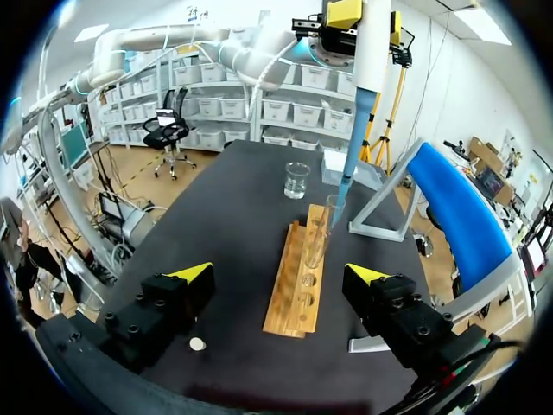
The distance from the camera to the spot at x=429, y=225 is 160.2 centimetres.
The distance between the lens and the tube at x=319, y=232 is 21.1 centimetres.
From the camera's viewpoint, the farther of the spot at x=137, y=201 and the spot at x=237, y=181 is the spot at x=137, y=201.
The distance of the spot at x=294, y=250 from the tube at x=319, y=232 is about 16.4 centimetres.
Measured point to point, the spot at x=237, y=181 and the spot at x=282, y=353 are 47.0 centimetres apart.
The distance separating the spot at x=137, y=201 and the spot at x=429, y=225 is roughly 321.3 centimetres.
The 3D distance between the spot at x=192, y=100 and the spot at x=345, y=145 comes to 193.7 centimetres.
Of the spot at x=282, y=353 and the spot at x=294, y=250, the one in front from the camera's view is the spot at x=282, y=353.
